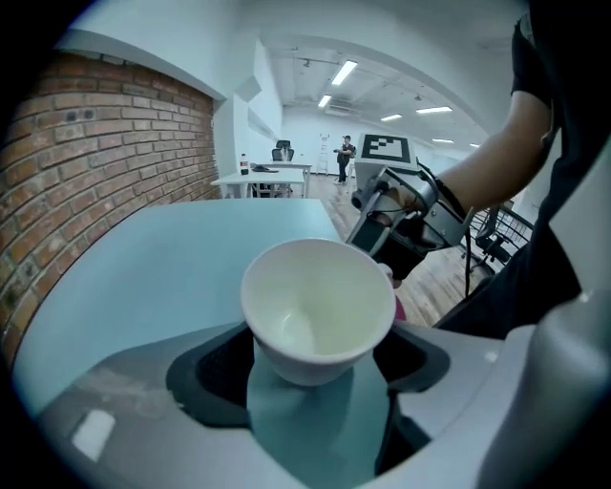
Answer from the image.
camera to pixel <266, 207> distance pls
406 mm

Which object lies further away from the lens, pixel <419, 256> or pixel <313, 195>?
pixel <313, 195>

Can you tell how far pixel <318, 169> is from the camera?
5153 mm

